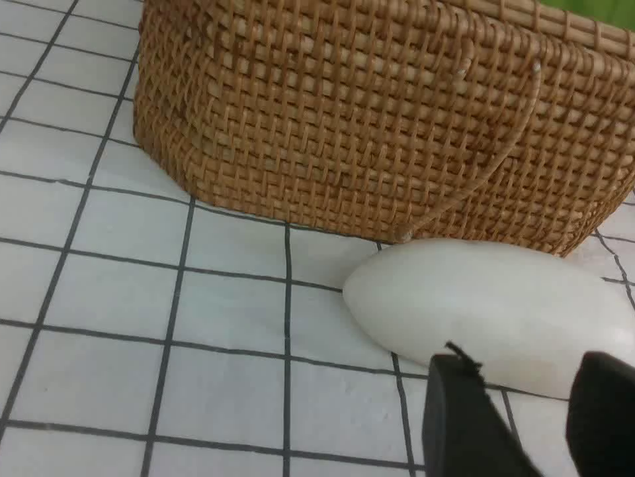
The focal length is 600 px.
the point at x=584, y=372 camera range: 11.5 cm
the point at x=42, y=371 camera range: 21.0 cm
the point at x=67, y=217 camera range: 26.5 cm
the point at x=501, y=335 camera range: 24.3 cm
the point at x=417, y=442 camera range: 23.5 cm
the point at x=321, y=148 camera range: 25.5 cm
camera-to-point at x=355, y=439 distance: 22.8 cm
